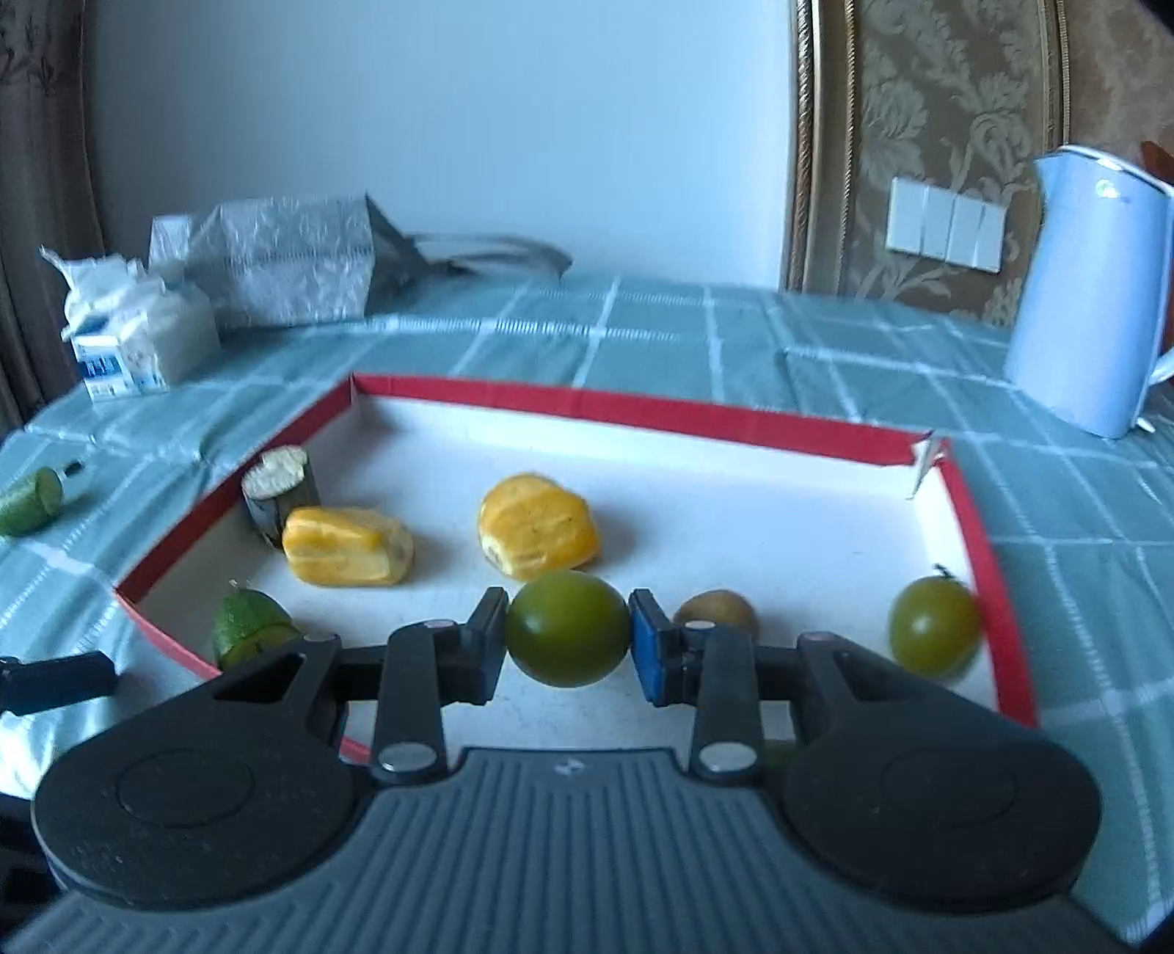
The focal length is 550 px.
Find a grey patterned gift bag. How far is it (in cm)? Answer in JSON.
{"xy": [275, 263], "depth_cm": 45.0}
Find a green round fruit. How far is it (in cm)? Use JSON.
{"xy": [569, 627], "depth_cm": 11.9}
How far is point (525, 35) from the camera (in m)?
0.519
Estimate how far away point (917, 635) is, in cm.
14.8
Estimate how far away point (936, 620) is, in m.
0.145
